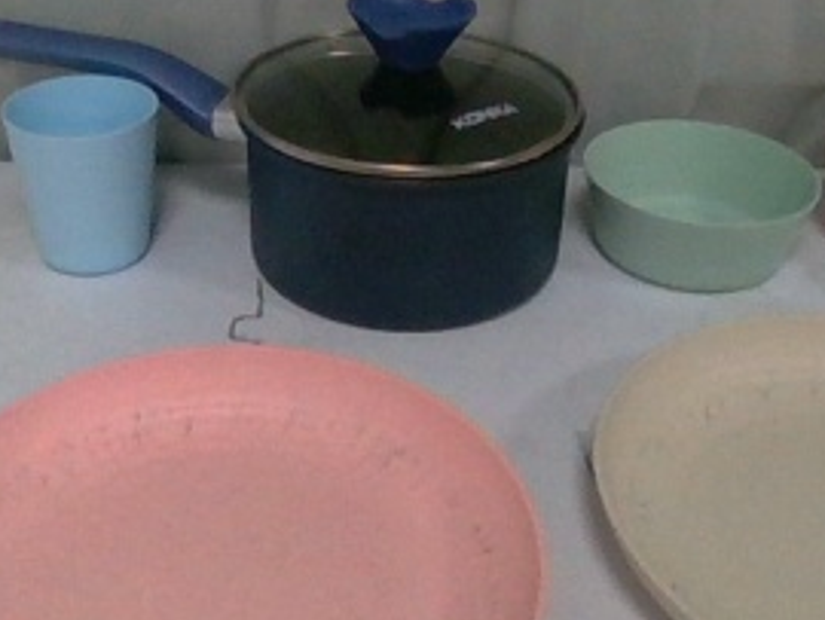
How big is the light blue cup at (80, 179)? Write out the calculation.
True span ≈ 10.3 cm
Edge pixels: (80, 74), (80, 273)
Apparent span = 273 - 74 = 199 px
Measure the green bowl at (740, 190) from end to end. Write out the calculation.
True span ≈ 11.1 cm
Edge pixels: (588, 206), (814, 206)
Apparent span = 814 - 588 = 226 px
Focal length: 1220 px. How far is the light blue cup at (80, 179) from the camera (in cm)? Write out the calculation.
Depth = focal length · true span / apparent span = 1220 · 10.3 / 199 = 63.1 cm
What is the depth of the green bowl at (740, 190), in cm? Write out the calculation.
Depth = focal length · true span / apparent span = 1220 · 11.1 / 226 = 59.9 cm
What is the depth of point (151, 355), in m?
0.513
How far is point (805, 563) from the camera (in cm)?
44.5
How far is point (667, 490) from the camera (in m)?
0.475
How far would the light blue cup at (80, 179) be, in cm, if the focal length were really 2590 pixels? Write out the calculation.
Depth = focal length · true span / apparent span = 2590 · 10.3 / 199 = 134.1 cm
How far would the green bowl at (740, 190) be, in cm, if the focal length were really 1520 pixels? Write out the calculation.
Depth = focal length · true span / apparent span = 1520 · 11.1 / 226 = 74.7 cm
